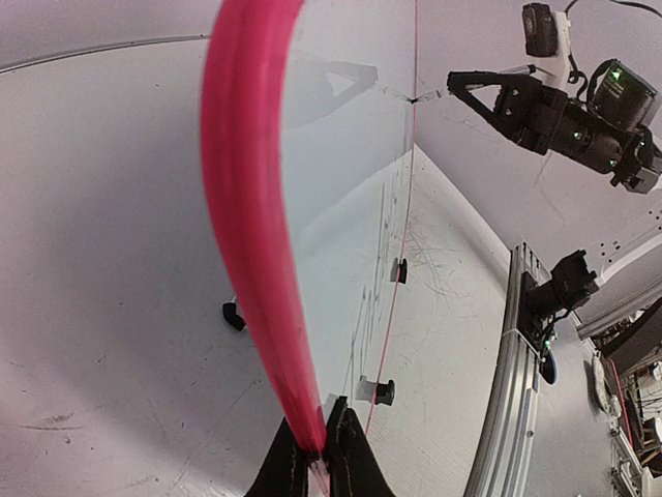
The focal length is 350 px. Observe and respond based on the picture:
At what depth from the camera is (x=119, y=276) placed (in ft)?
0.809

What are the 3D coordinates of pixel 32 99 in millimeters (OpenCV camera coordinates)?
(-313, -153, 269)

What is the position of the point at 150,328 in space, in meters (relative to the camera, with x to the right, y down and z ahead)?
(-0.130, 0.065, 0.240)

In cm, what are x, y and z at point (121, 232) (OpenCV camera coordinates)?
(-17.0, -0.8, 26.7)

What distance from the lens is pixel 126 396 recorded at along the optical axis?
203 millimetres

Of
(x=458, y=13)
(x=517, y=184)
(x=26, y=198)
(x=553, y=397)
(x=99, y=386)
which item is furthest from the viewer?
(x=517, y=184)

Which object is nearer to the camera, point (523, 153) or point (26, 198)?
point (26, 198)

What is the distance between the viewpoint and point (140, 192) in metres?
0.297

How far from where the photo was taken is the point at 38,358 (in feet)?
0.582

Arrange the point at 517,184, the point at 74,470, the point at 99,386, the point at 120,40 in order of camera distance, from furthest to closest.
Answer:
the point at 517,184 > the point at 120,40 > the point at 99,386 > the point at 74,470

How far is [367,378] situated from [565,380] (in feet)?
1.699

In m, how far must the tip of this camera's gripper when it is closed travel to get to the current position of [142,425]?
0.177

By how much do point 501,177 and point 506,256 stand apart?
0.172 metres

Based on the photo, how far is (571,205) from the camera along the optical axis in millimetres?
637

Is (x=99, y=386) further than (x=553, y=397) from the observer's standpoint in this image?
No

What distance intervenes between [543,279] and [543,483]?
47.4 cm

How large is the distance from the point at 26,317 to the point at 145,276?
0.104m

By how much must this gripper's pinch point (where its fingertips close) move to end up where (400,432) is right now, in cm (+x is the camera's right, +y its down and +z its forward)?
(7.7, 13.5, 21.4)

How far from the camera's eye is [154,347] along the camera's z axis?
0.769ft

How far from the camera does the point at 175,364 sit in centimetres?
23.6

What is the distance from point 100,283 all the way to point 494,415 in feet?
1.538

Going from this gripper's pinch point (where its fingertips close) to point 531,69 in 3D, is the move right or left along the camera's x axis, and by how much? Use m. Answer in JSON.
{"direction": "right", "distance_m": 0.204}

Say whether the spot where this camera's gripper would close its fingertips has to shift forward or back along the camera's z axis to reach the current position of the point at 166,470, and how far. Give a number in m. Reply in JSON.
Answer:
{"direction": "forward", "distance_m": 0.095}

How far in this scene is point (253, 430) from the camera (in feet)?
0.788

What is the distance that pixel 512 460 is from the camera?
34.7 cm

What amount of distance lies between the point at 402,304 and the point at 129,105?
40.2cm

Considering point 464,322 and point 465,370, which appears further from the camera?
point 464,322
